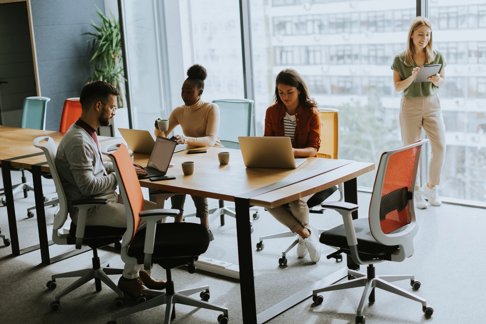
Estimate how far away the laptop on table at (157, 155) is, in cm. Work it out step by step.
Edge pixels: (163, 137), (142, 178)
Real size: about 28.1 cm
Size in the image = sqrt((163 - 142)^2 + (178 - 137)^2) = 46 px
Focal length: about 480 px
Depth = focal length * real size / size in the image = 480 * 28.1 / 46 = 293.2 cm
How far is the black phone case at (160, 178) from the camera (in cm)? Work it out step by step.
Edge pixels: (149, 179), (175, 176)
Real size: about 15.0 cm
Size in the image = sqrt((175 - 149)^2 + (179 - 176)^2) = 26 px
Depth = focal length * real size / size in the image = 480 * 15.0 / 26 = 276.9 cm
